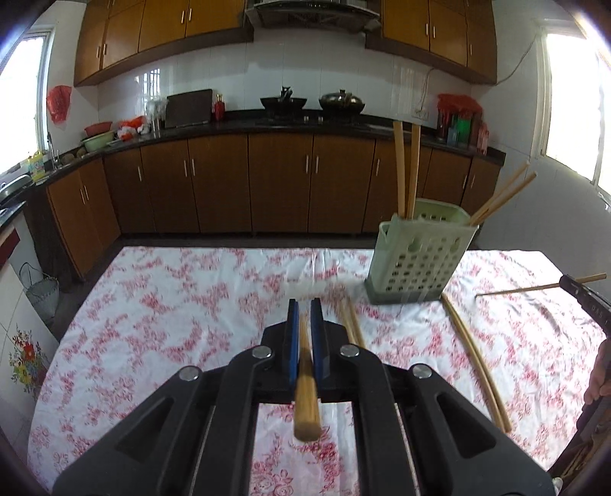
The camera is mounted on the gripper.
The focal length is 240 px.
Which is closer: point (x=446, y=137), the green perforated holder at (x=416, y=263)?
green perforated holder at (x=416, y=263)
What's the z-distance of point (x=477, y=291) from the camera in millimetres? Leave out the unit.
356
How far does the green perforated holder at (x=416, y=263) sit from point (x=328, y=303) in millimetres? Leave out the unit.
135
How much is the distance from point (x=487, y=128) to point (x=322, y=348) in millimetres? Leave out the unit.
2132
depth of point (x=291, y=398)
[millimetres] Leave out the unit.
67
